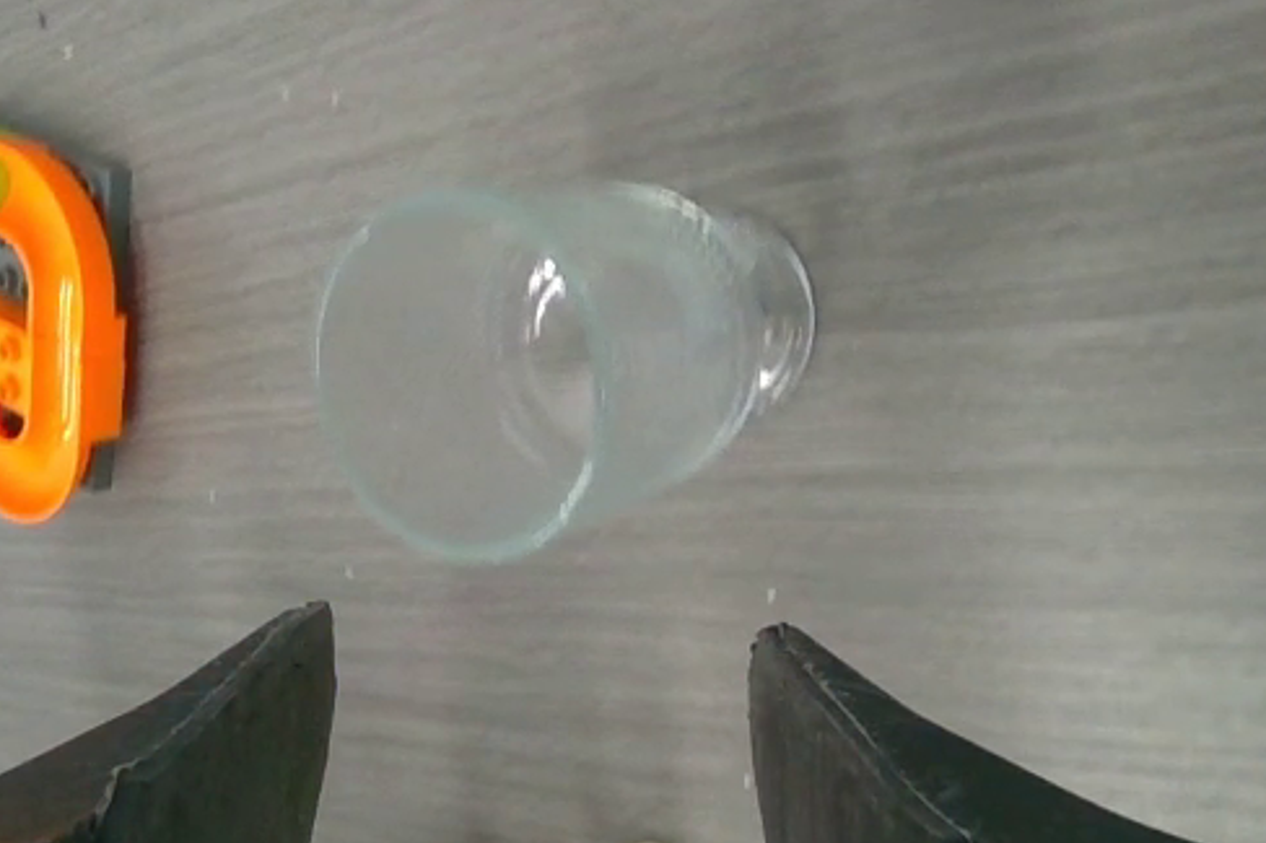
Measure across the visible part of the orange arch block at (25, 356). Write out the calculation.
Real size ≈ 14.4 cm
Opposite edges: (25, 143), (25, 522)
Size in pixels = 522 − 143 = 379 px
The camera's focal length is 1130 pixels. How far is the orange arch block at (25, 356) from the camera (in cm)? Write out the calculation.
Depth = focal length × real size / size in pixels = 1130 × 14.4 / 379 = 42.9 cm
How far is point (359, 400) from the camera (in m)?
0.22
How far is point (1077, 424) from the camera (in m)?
0.25
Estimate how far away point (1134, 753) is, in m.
0.26
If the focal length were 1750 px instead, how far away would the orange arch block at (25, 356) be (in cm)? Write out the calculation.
Depth = focal length × real size / size in pixels = 1750 × 14.4 / 379 = 66.5 cm
